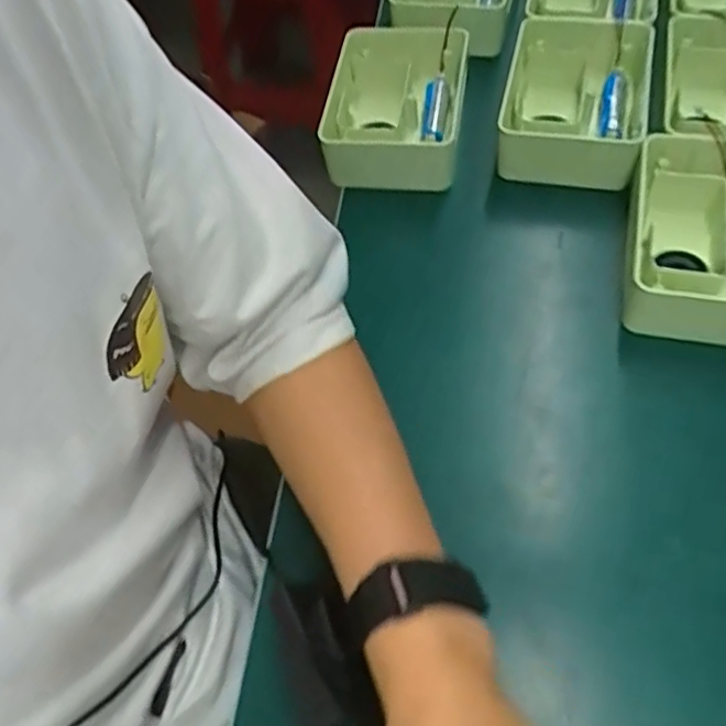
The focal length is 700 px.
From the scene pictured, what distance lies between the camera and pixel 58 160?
25.9 centimetres

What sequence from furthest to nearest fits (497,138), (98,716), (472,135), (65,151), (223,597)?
1. (472,135)
2. (497,138)
3. (223,597)
4. (98,716)
5. (65,151)

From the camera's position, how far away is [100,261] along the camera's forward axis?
11.12 inches

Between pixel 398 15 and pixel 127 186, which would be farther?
pixel 398 15

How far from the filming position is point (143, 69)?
0.967 feet

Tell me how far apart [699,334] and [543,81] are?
0.277 metres

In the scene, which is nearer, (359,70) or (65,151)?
(65,151)

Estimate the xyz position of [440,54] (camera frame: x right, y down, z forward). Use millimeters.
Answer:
(67, -268, 604)

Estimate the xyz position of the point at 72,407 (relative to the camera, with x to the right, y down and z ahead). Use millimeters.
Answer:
(-117, 18, 280)

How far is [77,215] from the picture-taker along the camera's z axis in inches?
10.56

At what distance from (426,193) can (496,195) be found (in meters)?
0.081

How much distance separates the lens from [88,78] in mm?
259

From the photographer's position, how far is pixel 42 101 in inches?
9.77

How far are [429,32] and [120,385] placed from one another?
0.447m

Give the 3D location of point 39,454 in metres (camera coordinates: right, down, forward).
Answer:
(-0.124, 0.035, 0.266)

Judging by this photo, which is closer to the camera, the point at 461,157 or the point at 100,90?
the point at 100,90

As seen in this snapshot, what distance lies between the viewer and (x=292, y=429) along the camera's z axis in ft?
1.264

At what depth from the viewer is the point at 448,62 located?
600 millimetres

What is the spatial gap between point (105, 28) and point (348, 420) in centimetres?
21.2

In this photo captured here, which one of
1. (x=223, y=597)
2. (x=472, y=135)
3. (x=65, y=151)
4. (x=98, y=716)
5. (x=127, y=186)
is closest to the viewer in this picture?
(x=65, y=151)

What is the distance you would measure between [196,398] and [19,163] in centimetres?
43.8

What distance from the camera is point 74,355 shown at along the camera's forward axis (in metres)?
0.276

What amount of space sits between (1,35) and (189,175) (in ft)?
0.348
